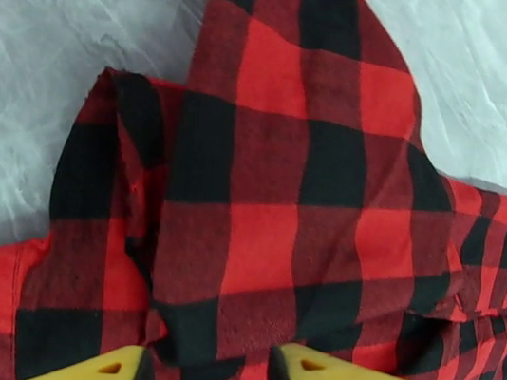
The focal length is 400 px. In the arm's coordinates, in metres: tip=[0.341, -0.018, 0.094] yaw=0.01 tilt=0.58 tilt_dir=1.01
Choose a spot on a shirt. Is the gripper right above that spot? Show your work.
Shirt: at (245, 210)
Spot straight below the gripper: (166, 293)
Error right in the picture ≈ 0.032 m
Error up in the picture ≈ 0.030 m
Picture right, in the arm's axes = (cos(yaw), sin(yaw)) = (cos(0.01), sin(0.01)) = (1.000, 0.010)
Picture up, in the arm's axes = (-sin(yaw), cos(yaw)) = (-0.010, 1.000)
Move = error right × picture right + error up × picture up = 0.032 × (1.000, 0.010) + 0.030 × (-0.010, 1.000) = (0.032, 0.030) m
New position = tip + move = (0.341, -0.018) + (0.032, 0.030) = (0.373, 0.012) m
Length of the move = √(0.032² + 0.030²) = 0.044 m
Lined up (within 0.02 m)? 0.044 ≥ 0.02, so no
